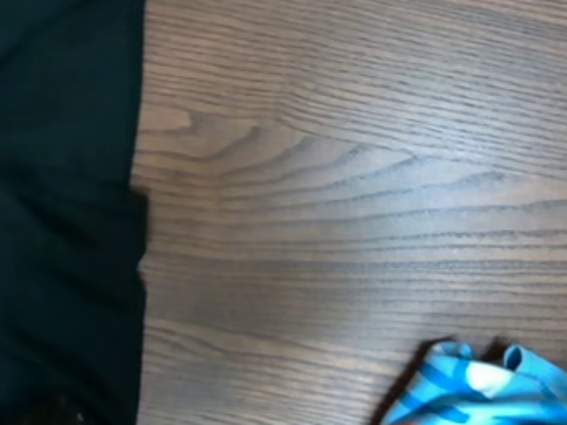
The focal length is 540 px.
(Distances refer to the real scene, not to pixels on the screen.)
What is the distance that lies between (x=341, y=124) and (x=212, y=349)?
154 millimetres

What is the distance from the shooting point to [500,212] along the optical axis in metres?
0.31

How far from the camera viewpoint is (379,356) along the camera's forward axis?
0.32 m

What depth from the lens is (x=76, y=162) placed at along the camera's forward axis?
1.028 ft

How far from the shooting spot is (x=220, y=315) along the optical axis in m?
0.32

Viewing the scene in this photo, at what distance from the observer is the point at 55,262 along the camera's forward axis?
12.22 inches

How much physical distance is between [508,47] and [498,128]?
47 millimetres

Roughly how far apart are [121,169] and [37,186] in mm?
45

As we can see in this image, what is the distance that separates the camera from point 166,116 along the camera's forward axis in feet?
1.05

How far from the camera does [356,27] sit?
31.1 centimetres

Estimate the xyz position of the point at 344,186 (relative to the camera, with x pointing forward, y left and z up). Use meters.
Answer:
(0.315, -0.036, 0.015)

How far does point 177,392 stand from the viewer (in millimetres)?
327

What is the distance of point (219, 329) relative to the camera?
324 millimetres

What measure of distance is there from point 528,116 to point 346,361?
18.2 cm

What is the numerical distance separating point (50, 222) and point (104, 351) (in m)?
0.08

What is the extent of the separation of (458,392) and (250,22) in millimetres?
241

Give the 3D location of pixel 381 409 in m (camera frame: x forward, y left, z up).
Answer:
(0.321, -0.060, -0.121)

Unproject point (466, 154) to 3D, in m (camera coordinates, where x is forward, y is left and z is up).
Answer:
(0.311, -0.109, 0.034)
